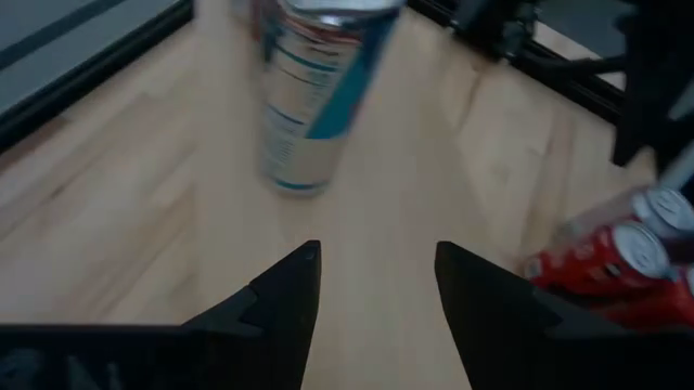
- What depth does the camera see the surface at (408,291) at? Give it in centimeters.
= 37.2
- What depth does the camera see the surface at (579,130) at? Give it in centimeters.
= 58.0
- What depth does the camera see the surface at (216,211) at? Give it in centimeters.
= 35.9
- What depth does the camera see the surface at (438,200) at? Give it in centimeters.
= 43.8
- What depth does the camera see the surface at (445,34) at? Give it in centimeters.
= 60.9
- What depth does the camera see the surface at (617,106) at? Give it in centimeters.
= 61.9
